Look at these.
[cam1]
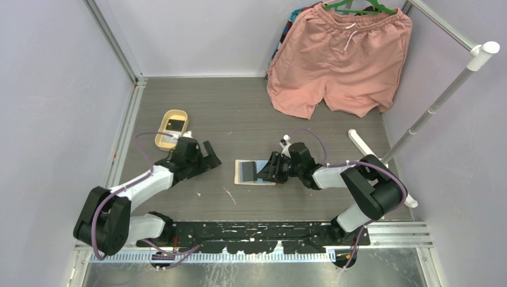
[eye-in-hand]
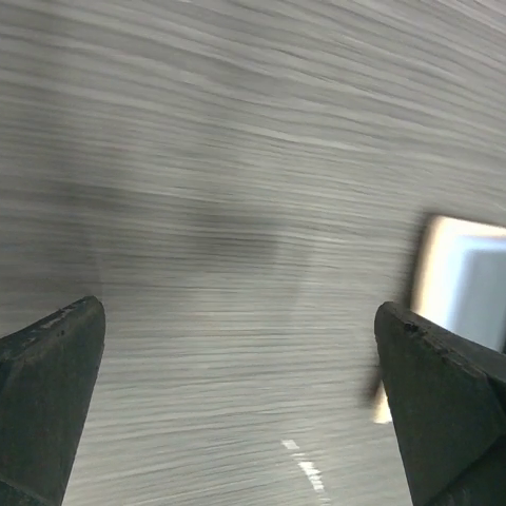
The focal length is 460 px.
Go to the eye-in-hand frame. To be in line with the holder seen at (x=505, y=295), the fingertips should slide 13.9 centimetres right.
